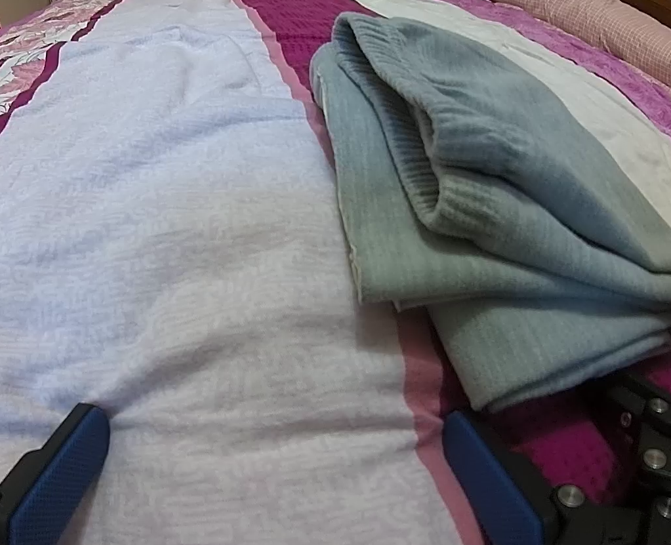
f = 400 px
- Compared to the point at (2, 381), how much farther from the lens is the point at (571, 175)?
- Close to 2.6 cm.
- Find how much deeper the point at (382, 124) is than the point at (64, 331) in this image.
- It's 4.4 cm deeper.
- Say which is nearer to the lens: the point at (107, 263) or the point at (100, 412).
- Should be the point at (100, 412).
